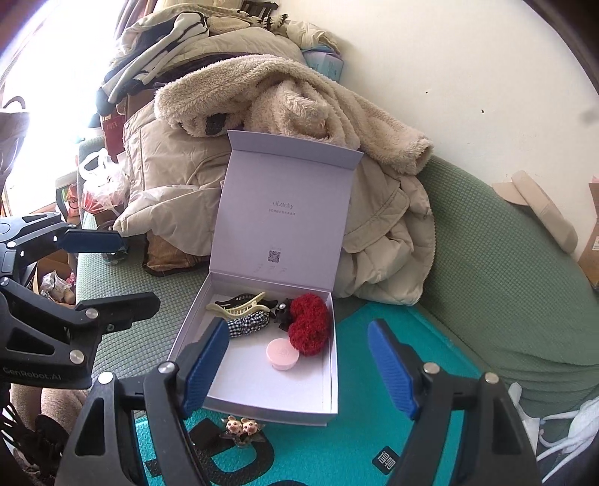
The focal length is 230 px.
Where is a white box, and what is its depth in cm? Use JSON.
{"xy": [285, 191], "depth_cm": 38.5}
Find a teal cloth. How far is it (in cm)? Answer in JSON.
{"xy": [350, 451], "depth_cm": 23.1}
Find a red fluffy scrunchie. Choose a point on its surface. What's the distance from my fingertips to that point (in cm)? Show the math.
Where the fingertips would meet: at (299, 321), depth ≈ 12.9 cm
Red fluffy scrunchie: at (310, 328), depth ≈ 32.9 cm
Ahead = object depth - fingertip depth = 32.9 - 12.9 = 20.0 cm
Right of the fingertips ≈ 1.9 cm
Down from the fingertips ≈ 6.7 cm
Distance = √(ahead² + right² + down²) = √(20.0² + 1.9² + 6.7²) = 21.2 cm
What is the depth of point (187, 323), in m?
0.301
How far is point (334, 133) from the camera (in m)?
0.346
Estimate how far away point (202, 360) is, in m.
0.081
